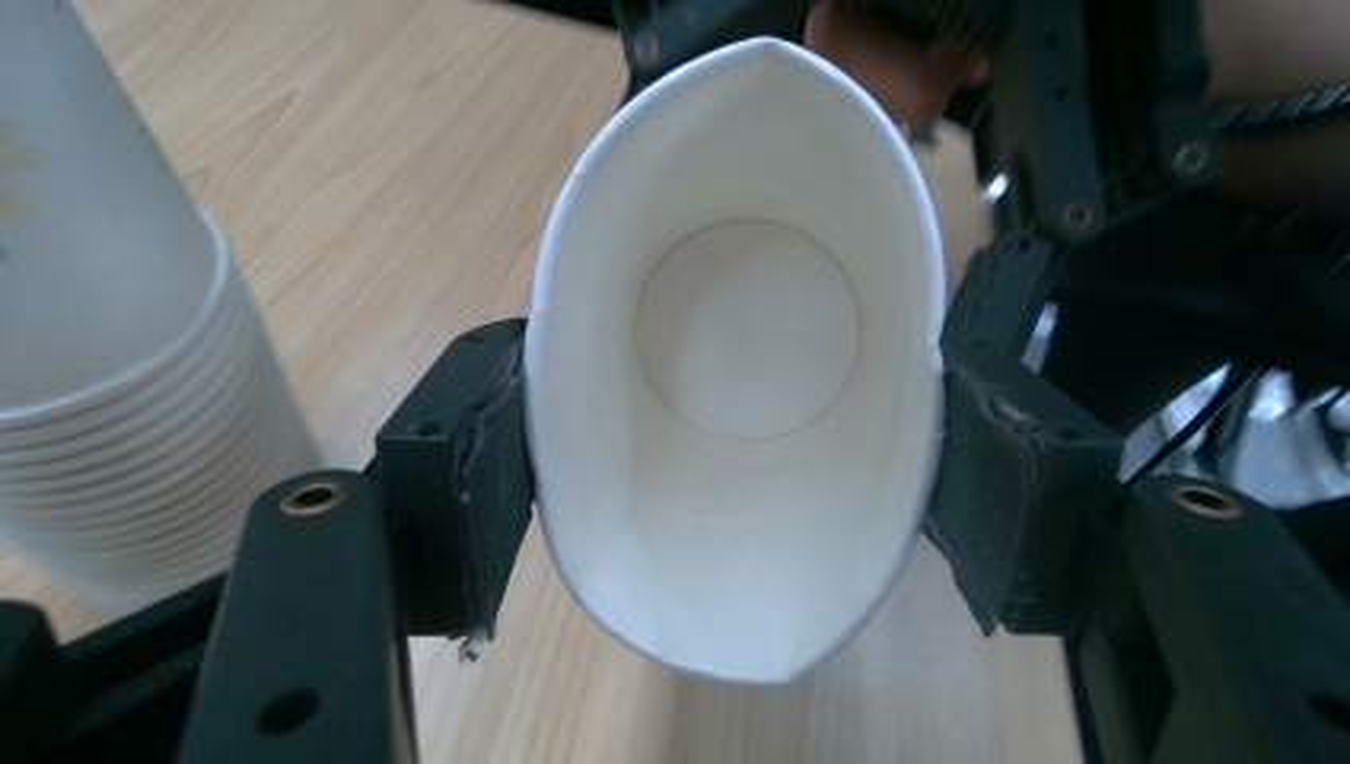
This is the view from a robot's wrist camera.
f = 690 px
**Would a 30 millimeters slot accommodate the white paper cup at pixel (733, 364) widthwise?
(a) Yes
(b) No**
(b) No

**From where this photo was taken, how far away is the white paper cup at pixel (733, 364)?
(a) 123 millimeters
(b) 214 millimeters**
(a) 123 millimeters

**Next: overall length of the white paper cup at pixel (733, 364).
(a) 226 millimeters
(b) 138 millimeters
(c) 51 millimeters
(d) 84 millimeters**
(d) 84 millimeters

